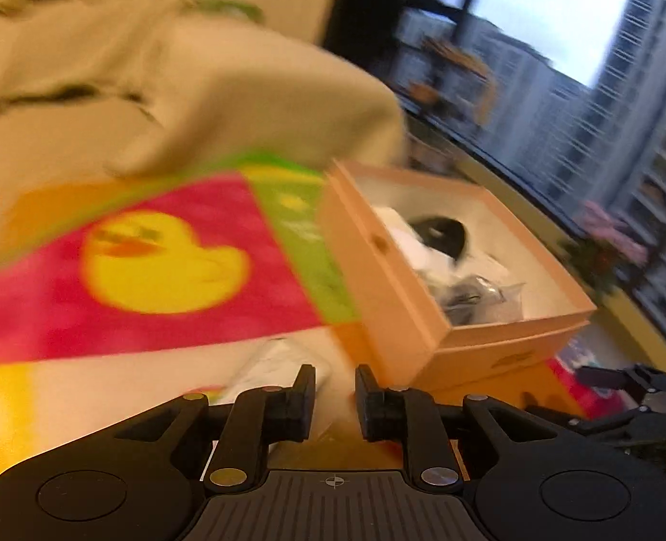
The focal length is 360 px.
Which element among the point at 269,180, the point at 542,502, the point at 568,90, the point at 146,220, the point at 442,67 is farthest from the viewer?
the point at 442,67

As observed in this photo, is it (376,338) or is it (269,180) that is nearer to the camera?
(376,338)

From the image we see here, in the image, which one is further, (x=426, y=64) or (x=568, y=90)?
(x=426, y=64)

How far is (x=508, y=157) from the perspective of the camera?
219.6cm

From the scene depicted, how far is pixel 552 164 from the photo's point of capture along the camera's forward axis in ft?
6.378

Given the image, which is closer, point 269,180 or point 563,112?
point 269,180

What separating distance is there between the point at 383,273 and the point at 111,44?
861 mm

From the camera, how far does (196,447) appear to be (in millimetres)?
76

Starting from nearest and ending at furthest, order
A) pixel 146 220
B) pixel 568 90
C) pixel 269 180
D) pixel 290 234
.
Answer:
pixel 146 220
pixel 290 234
pixel 269 180
pixel 568 90

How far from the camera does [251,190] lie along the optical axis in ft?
1.171

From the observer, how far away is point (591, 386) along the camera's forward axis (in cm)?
27.5

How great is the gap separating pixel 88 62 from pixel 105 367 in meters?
0.832

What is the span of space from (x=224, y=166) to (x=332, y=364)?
262 millimetres

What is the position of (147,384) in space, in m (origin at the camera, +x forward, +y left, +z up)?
(0.172, 0.103, -0.062)

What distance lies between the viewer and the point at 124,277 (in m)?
0.222

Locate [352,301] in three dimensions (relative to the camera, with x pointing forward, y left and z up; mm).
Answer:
(277, -15, -24)

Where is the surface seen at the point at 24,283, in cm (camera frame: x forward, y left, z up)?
(18.4, 21.9, -0.6)

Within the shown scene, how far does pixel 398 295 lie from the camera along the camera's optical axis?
0.219 m

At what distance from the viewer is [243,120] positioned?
1.165ft

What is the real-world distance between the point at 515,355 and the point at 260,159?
0.334m

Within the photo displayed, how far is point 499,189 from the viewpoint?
2082mm

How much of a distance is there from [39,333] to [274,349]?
155 millimetres

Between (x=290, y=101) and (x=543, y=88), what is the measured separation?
231.8 centimetres
